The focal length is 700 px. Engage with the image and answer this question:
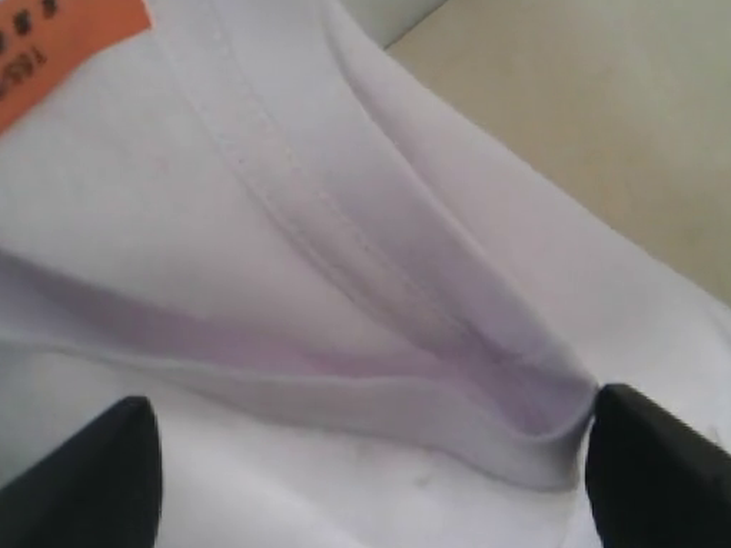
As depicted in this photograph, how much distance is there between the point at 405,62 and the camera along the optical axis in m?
0.712

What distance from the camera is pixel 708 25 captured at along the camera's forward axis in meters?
0.450

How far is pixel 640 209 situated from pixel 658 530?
1.141 feet

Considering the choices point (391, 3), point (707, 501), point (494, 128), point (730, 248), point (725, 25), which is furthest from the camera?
point (391, 3)

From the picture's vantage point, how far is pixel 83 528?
0.083 meters

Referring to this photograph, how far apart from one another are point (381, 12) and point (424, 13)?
0.154 ft

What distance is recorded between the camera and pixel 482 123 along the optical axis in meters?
0.557

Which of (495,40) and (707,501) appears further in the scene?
(495,40)

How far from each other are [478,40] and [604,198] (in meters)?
0.273

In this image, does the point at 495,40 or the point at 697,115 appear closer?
the point at 697,115

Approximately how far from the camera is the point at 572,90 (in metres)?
0.505

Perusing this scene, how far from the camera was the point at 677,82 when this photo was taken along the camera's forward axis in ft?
1.443

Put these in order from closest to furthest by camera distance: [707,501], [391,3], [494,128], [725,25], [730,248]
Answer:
[707,501], [730,248], [725,25], [494,128], [391,3]

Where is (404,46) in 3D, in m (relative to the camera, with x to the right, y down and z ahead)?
(0.041, -0.240, 0.739)

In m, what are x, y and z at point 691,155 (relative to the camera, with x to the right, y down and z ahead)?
(0.185, -0.067, 0.400)

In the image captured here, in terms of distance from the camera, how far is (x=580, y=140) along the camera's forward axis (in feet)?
1.539

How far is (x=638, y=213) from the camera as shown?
0.401m

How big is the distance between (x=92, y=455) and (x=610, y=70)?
475mm

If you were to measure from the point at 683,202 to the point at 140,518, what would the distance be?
1.181ft

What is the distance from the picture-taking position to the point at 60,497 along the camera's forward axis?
8.5cm

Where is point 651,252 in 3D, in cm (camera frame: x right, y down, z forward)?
(15.4, -1.2, 38.0)

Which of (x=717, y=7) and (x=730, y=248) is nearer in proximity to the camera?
(x=730, y=248)
